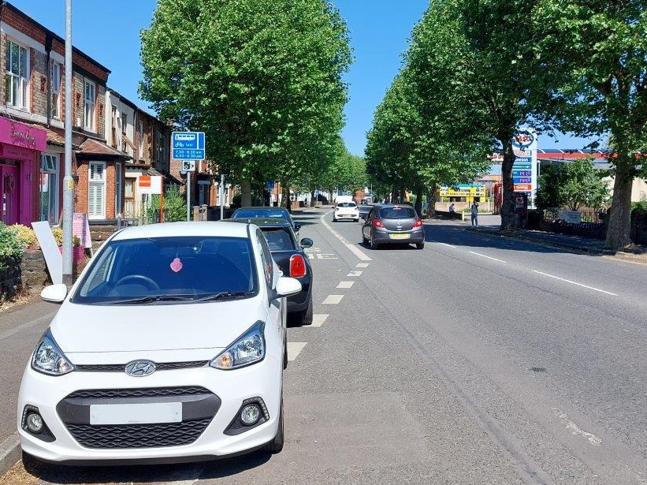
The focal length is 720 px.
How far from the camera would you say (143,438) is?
4458 millimetres

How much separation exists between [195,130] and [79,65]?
9707 mm

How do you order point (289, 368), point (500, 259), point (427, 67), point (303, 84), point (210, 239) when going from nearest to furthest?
point (210, 239) → point (289, 368) → point (500, 259) → point (303, 84) → point (427, 67)

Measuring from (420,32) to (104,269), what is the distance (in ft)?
136

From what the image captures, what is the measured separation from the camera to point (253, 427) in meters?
4.65

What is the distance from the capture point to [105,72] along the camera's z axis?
107ft

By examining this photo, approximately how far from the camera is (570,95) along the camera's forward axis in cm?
2411

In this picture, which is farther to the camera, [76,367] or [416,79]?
[416,79]

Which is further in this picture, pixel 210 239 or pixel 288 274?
pixel 288 274

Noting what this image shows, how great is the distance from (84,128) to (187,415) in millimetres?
27770

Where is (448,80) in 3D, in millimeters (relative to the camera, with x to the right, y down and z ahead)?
(6907, -8909, 39100)

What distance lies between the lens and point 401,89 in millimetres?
57301

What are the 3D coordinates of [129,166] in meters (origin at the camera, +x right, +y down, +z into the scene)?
(-9.73, -3.86, 36.01)

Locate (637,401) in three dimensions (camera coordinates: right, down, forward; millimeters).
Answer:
(2735, 1376, 6373)

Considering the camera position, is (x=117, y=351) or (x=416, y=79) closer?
(x=117, y=351)

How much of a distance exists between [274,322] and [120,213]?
85.0 ft

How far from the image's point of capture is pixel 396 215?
1061 inches

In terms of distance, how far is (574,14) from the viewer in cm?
2210

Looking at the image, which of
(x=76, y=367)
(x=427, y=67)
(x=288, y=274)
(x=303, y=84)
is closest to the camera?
(x=76, y=367)

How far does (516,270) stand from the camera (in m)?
19.0

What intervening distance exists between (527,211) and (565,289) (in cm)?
3306

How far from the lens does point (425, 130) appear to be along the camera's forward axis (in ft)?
177

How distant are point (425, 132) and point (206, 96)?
24.2 metres
